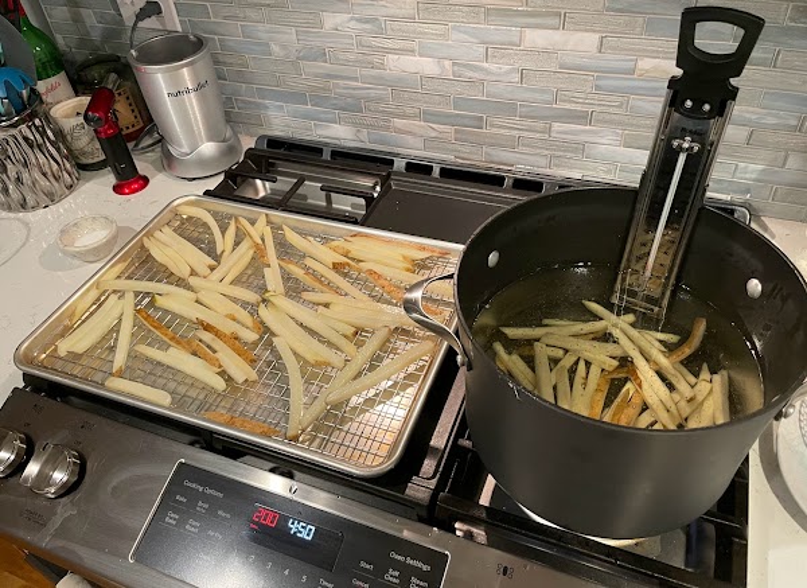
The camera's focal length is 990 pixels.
Input: Is the small white dish at x=89, y=237 located more distant from the camera compared to the digital display at x=295, y=537?
Output: yep
Input: Quick one: how much further out is the surface at x=284, y=281 than the surface at x=568, y=494 in meters? Roughly is fine. Answer in a sentence.
Output: It's 0.34 metres farther away.
Input: What distance separates the frying thermometer at x=682, y=160 from the camera in meters? Roughly is fine. Tell me briefly.
Output: 0.80 metres or so.
Input: i need the depth for the pot handle at x=427, y=320
Give it in meters. Roughly is fine. Tell me briefly.
Output: 0.81 metres or so.
Input: Estimate the camera's range to the surface at x=795, y=308. Give it in meters. Roughly is fine. Tell me briefly.
Output: Looks like 0.77 metres.
Input: depth of the surface at x=751, y=368
Give it in meters. Roughly is fine. Tell me briefly.
Output: About 0.83 metres.
